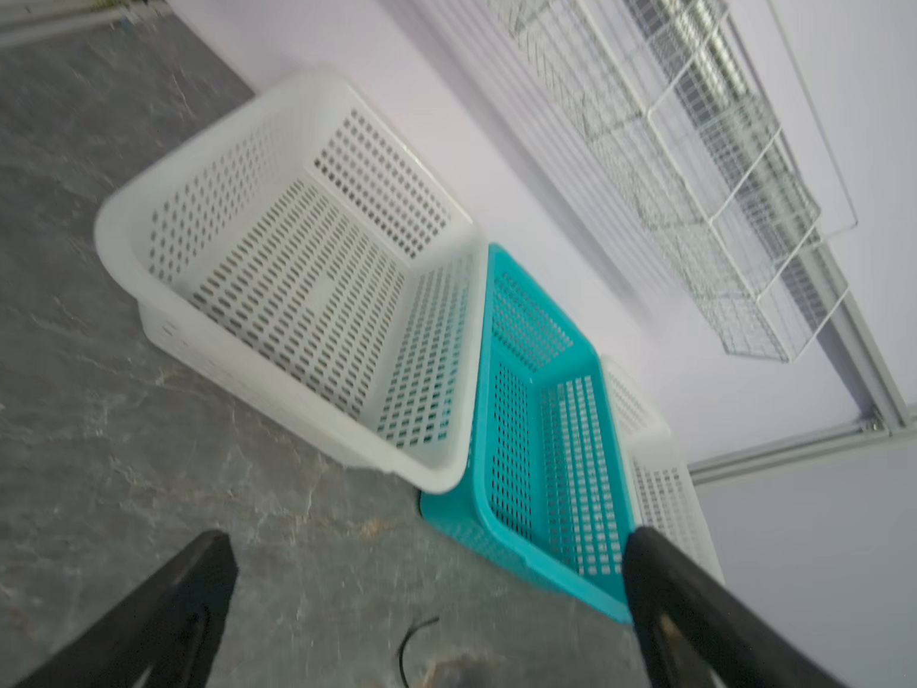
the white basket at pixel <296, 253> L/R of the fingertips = Left
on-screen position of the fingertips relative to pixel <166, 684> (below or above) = Above
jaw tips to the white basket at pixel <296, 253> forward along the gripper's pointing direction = 33.7 cm
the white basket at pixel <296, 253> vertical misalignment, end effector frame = Down by 3.3 cm
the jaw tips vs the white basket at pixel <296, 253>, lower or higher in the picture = Lower
